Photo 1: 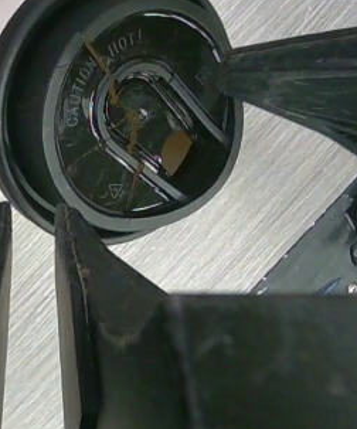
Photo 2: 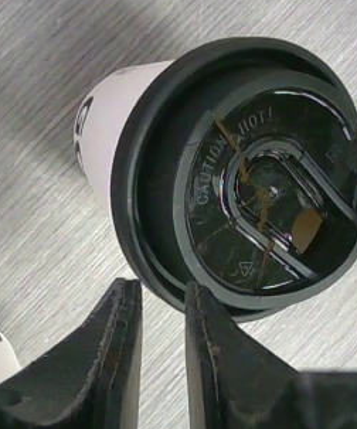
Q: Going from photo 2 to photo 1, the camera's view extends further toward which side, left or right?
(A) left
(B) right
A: B
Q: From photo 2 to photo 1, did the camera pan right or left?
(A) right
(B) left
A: A
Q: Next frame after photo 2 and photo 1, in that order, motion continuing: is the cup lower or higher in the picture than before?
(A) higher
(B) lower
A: A
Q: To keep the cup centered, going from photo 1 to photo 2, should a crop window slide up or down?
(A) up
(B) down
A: B
